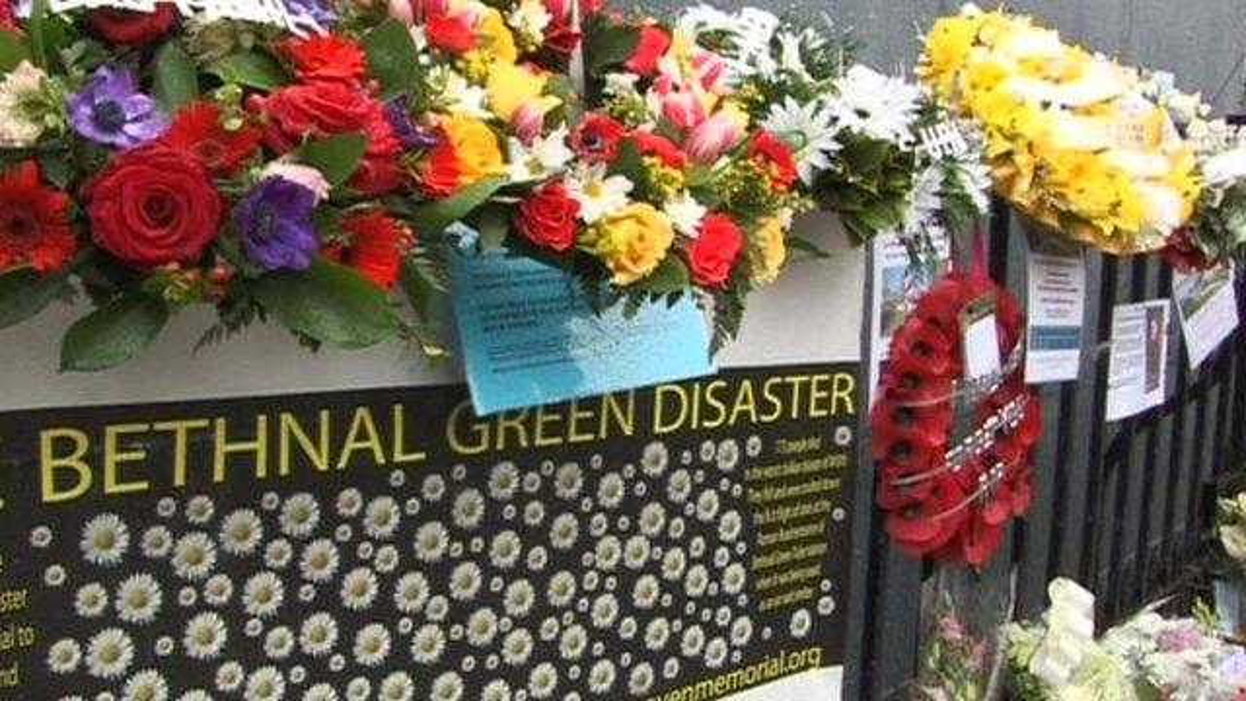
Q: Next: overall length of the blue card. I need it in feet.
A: about 0.7 feet
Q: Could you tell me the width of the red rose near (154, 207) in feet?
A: about 0.3 feet
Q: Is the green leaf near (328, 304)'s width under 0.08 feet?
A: no
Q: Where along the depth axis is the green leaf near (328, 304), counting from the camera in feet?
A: about 5.4 feet
